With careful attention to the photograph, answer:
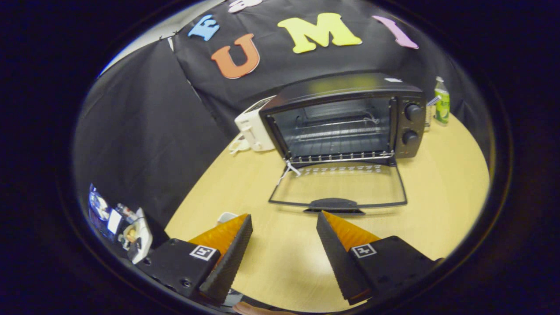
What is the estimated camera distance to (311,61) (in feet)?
1.551

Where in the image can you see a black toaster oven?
(346, 118)

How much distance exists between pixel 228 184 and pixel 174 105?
0.669 meters

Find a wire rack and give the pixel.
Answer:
(340,155)

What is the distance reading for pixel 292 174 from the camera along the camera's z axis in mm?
338

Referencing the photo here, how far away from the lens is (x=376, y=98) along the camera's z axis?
177 millimetres

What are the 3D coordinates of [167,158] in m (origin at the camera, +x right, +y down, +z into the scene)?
(-0.612, 0.000, 0.585)

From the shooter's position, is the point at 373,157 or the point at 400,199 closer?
the point at 400,199

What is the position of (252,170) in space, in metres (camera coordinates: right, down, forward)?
(-0.083, 0.044, 0.428)

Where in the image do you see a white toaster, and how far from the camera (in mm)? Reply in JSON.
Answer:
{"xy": [254, 126], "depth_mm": 423}

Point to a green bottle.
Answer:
[442, 104]

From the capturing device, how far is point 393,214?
15.2 cm

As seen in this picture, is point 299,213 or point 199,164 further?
point 199,164

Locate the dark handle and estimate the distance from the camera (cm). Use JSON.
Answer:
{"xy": [334, 204], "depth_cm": 21.4}

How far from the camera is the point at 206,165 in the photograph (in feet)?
2.501

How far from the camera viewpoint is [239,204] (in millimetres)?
317

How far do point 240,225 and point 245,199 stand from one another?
0.220 m

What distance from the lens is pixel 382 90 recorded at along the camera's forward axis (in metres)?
0.159

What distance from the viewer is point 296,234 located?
0.663 ft

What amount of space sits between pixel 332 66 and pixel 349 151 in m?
0.476

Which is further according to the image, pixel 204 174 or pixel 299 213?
pixel 204 174

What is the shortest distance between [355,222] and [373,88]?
0.260m
